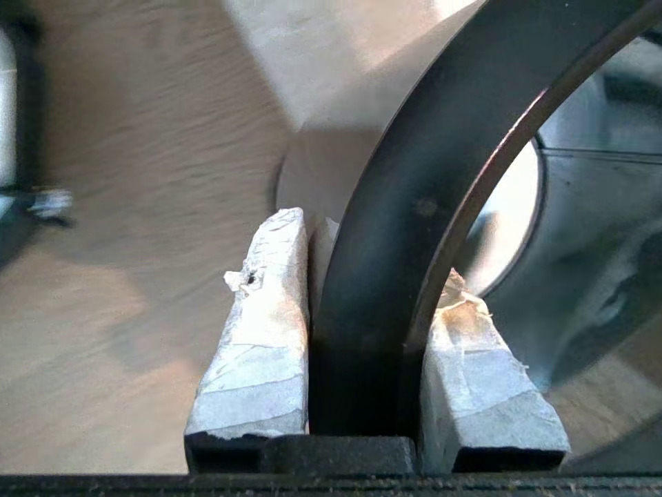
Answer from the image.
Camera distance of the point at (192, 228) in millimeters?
approximately 721 mm
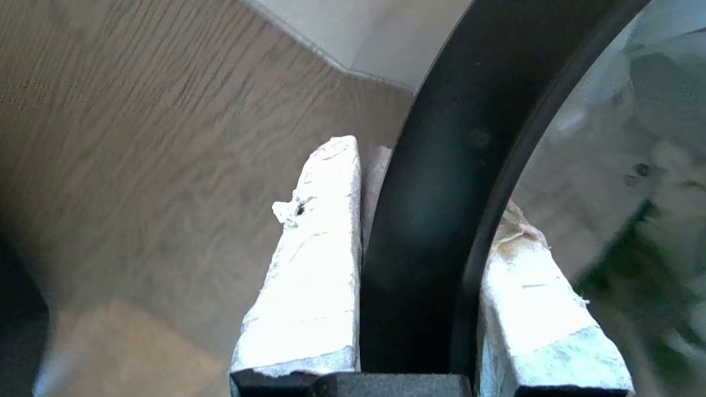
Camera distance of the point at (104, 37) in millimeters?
approximately 459 mm
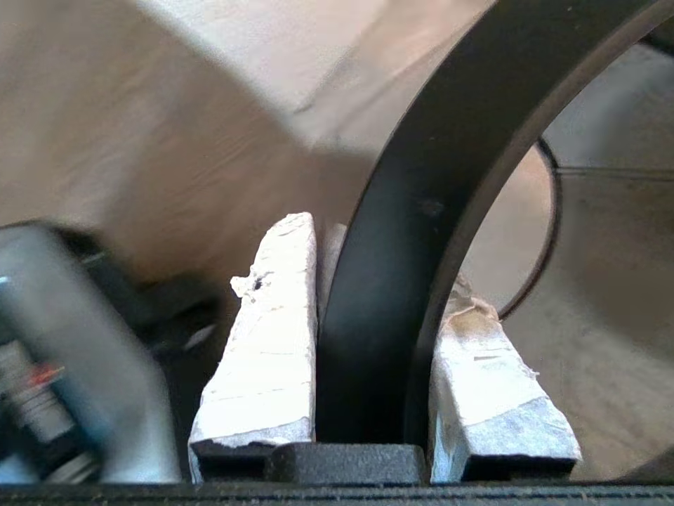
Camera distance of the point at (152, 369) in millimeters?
approximately 453 mm
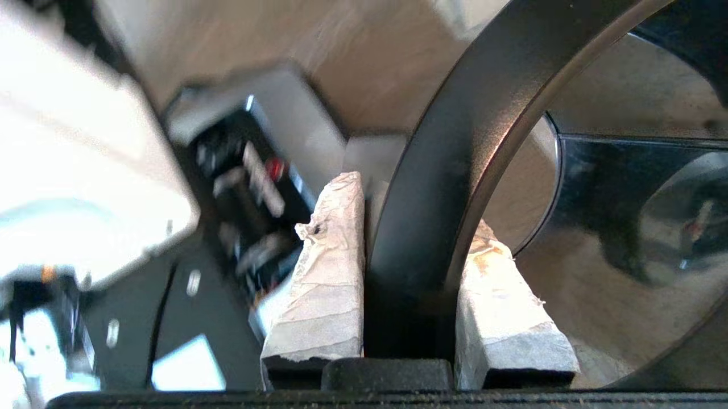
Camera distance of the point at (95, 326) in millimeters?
approximately 379 mm
